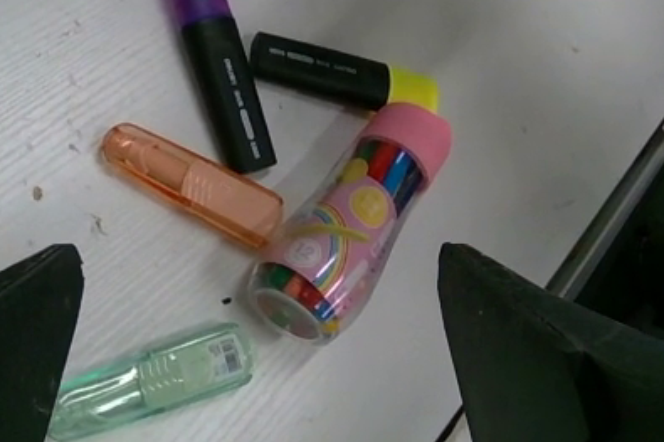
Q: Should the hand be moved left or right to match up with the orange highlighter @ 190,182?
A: Pretty sure it's left.
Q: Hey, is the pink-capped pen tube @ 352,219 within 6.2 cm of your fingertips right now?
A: no
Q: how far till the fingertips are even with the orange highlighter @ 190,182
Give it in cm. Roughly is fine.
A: Something like 10 cm.
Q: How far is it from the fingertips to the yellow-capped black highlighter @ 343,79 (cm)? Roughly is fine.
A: About 20 cm from the yellow-capped black highlighter @ 343,79.
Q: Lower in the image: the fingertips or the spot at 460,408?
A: In the image, the spot at 460,408 appears lower than the fingertips.
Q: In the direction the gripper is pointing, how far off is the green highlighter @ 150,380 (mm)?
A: Around 21 mm forward.
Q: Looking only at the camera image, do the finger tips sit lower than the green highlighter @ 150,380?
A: No.
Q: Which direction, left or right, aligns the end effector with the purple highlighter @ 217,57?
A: Left, as far as I can tell.
